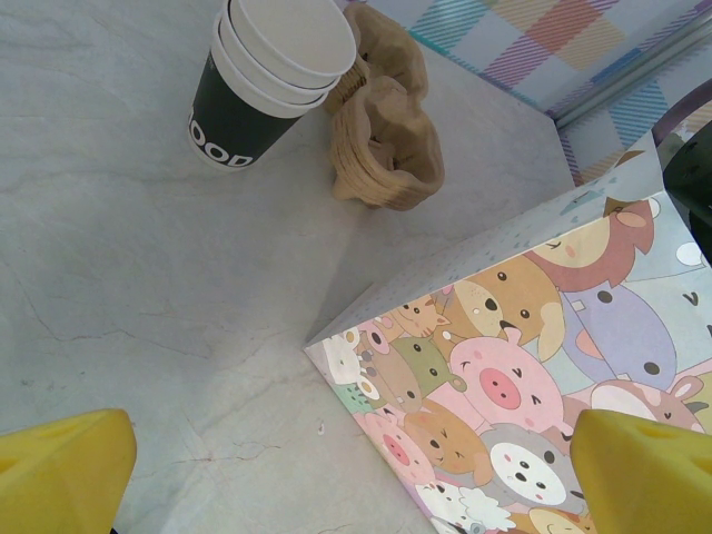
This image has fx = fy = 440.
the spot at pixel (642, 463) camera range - 72mm.
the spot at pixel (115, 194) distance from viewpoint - 314mm.
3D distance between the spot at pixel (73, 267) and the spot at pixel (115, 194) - 63mm.
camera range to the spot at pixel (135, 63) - 363mm.
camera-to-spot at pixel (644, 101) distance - 810mm.
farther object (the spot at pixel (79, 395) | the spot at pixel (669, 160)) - The spot at pixel (79, 395).
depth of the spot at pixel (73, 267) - 282mm.
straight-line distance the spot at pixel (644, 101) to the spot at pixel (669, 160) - 785mm.
